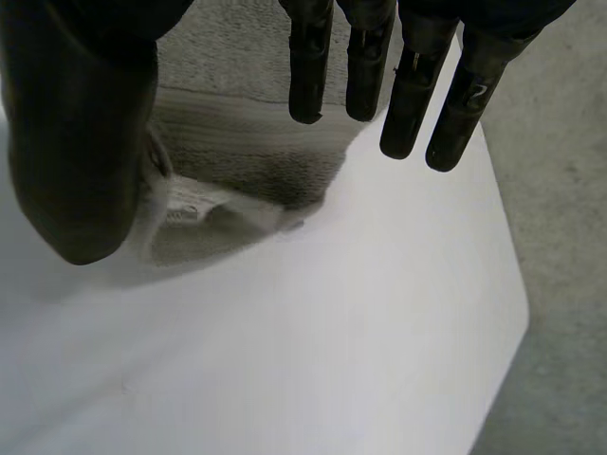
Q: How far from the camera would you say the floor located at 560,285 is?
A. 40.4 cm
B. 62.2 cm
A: B
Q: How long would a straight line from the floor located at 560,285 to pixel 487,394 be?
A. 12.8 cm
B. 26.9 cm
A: B
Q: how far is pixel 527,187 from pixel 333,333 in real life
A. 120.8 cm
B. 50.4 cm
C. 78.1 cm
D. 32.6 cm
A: B
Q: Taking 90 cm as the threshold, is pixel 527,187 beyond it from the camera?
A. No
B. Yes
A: A
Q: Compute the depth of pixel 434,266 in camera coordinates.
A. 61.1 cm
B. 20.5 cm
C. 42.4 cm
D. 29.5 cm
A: C
